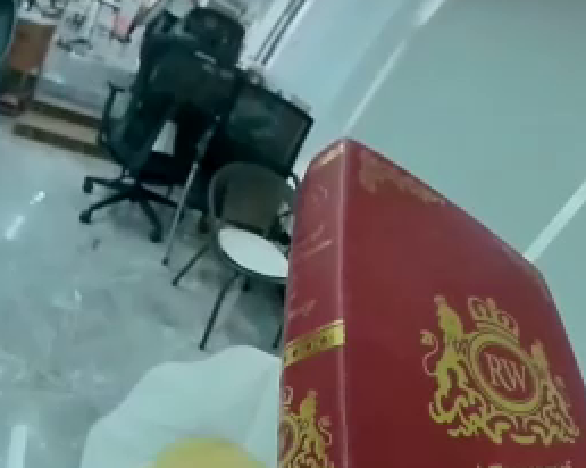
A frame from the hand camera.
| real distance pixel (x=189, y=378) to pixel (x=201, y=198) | 3ft. |
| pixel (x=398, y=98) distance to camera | 7ft. |
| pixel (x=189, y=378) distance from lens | 3ft. |
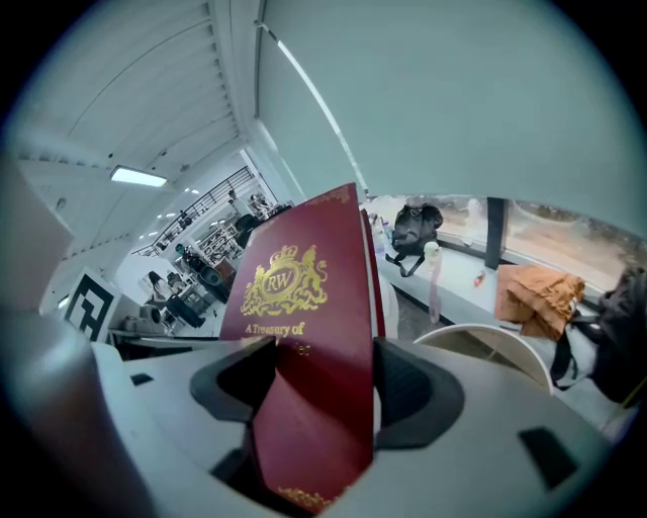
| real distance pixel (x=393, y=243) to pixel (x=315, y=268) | 3ft. |
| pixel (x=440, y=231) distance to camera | 3ft. |
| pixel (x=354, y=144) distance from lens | 3ft. |
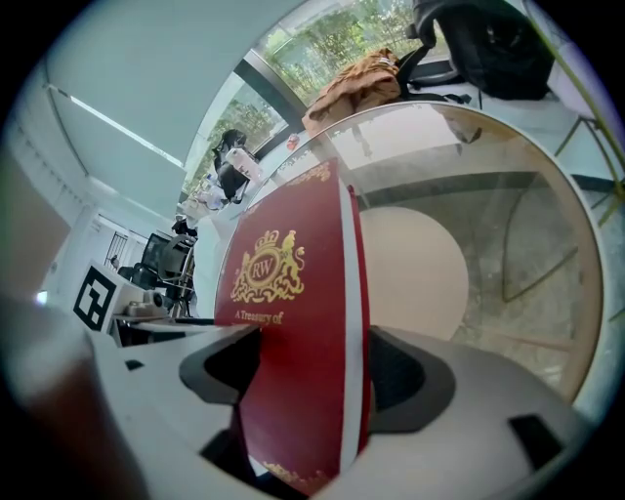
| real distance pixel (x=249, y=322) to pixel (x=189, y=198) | 4ft. |
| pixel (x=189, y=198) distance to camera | 3ft. |
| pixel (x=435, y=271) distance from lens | 1ft. |
